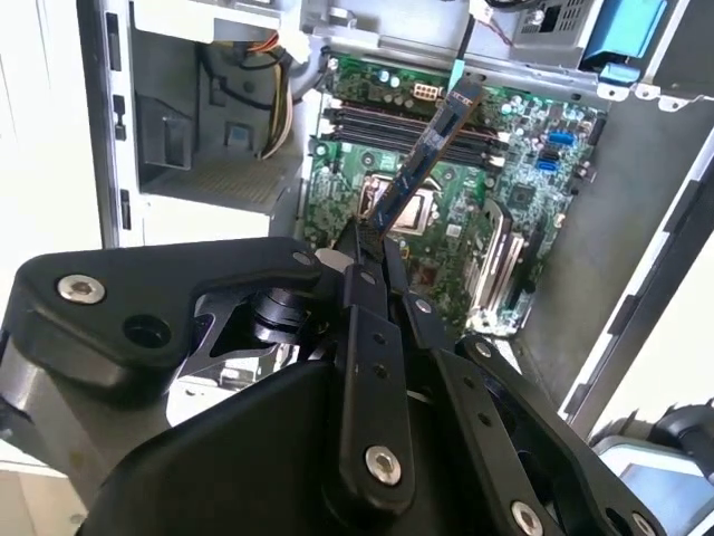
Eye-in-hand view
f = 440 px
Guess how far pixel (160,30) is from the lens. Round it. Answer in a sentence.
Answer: The distance from the camera to pixel (160,30) is 23 cm.
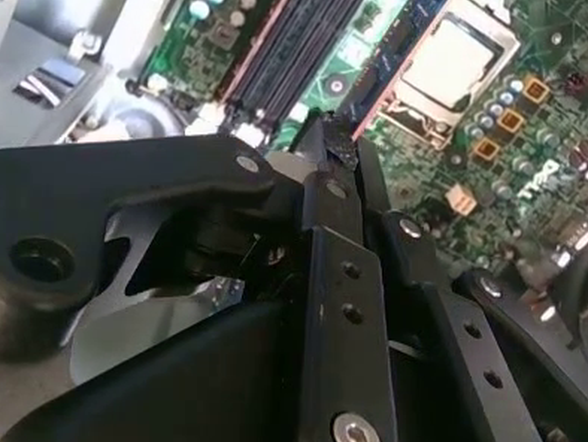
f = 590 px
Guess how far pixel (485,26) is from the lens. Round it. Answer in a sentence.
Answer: The distance from the camera to pixel (485,26) is 26 cm.
